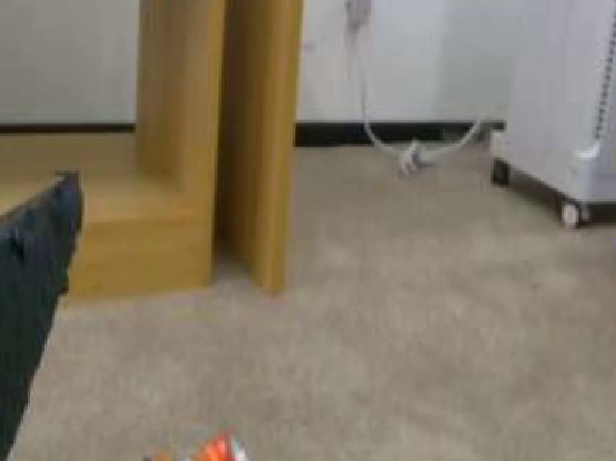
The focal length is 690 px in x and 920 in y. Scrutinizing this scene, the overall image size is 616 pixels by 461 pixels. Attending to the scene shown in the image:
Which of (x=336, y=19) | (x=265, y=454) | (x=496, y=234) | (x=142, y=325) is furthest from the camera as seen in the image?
(x=336, y=19)

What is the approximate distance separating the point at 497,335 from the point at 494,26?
114.2 centimetres

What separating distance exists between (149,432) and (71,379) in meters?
0.124

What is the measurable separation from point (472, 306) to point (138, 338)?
1.710 feet

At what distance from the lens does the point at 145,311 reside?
94.3 centimetres

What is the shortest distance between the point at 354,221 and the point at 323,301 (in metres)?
0.334

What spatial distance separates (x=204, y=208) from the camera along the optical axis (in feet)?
3.288

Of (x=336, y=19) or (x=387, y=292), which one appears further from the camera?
(x=336, y=19)

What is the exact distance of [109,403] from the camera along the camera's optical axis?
76.5cm

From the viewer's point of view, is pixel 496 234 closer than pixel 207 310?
No

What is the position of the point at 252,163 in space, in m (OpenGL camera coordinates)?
(-0.084, 0.077, -1.040)

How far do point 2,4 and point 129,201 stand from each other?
1.942 ft

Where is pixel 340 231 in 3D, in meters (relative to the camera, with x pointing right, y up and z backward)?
(0.061, 0.000, -1.293)

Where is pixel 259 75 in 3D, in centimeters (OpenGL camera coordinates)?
(-7.1, 17.1, -100.2)

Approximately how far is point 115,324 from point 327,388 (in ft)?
0.950

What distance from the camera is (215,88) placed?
964mm

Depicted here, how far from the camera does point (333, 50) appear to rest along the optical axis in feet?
5.729

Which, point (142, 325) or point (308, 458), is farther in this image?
point (142, 325)

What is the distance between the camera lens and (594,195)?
1.452 metres

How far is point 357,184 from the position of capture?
1.542 metres

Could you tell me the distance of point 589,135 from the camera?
1417 millimetres

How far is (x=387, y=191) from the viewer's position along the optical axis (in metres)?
1.528

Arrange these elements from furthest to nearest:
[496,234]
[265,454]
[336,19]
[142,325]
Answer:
[336,19]
[496,234]
[142,325]
[265,454]
